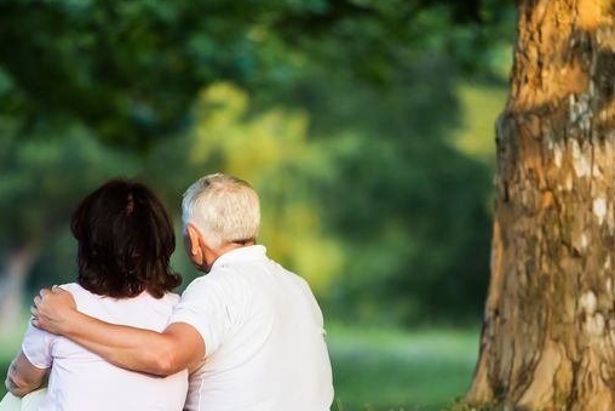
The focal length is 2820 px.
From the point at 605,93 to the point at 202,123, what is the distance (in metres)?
38.2

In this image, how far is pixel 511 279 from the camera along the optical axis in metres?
14.3

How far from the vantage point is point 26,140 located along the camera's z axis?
122 feet

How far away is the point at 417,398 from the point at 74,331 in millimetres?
20109

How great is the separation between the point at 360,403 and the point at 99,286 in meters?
17.1

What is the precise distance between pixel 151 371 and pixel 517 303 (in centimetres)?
439

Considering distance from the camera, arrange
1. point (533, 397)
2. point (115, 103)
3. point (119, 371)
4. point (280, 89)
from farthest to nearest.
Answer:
point (280, 89) > point (115, 103) > point (533, 397) > point (119, 371)

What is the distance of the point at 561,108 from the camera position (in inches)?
551

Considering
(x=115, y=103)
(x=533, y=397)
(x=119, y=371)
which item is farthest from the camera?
(x=115, y=103)

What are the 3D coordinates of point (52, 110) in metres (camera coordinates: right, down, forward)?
(-2.81, -1.04, 31.09)

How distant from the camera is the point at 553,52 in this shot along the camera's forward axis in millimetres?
14187

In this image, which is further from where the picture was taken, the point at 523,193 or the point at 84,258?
the point at 523,193

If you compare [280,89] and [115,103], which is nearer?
[115,103]

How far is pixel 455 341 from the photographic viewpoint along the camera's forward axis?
65043 mm

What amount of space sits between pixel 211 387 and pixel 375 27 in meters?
23.1

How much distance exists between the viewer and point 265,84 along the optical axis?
3661 cm

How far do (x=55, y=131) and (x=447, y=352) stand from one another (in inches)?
923

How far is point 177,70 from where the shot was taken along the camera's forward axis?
34.1 m

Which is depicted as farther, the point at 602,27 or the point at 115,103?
the point at 115,103

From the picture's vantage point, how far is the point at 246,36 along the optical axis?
33.8 meters

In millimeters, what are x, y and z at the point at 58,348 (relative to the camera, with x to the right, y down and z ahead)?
(-904, 519, 10247)

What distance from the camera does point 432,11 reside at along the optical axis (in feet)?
101

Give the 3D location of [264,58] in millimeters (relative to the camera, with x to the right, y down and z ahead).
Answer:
(-543, -1853, 35676)
